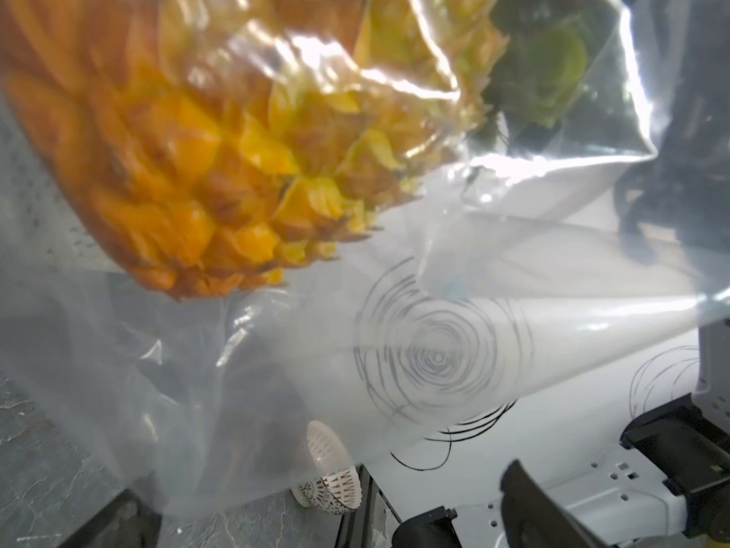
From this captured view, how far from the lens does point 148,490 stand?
0.266 ft

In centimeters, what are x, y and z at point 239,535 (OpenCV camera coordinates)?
(-12.0, 23.1, 31.5)

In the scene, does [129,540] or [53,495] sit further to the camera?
[53,495]

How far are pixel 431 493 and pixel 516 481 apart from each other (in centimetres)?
68.7

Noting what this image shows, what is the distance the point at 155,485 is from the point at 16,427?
100mm

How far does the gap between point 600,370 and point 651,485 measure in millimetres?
345

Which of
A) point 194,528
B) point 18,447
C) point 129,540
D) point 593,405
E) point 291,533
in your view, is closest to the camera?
point 129,540

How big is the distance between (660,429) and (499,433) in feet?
1.050

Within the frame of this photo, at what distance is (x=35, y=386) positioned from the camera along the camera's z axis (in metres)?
0.228

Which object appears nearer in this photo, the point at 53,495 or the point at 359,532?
the point at 53,495

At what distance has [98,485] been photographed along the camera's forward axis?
0.230 m

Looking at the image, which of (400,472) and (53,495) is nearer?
(53,495)

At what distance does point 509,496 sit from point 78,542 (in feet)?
0.318

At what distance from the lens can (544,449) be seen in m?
0.670

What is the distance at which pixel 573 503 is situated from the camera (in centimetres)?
34.5

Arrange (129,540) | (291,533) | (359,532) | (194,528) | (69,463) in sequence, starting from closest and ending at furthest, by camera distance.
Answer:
(129,540) → (69,463) → (194,528) → (291,533) → (359,532)

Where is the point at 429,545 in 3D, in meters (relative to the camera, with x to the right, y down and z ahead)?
(0.061, 0.251, 0.348)

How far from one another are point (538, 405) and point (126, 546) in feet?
2.325

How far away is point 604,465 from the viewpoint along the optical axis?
36.6cm

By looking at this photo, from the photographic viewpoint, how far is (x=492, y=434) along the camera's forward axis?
66.7cm

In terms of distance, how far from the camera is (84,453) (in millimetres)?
234

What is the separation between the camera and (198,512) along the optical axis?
0.928ft

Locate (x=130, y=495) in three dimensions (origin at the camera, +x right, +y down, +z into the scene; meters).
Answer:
(-0.057, 0.050, 0.078)
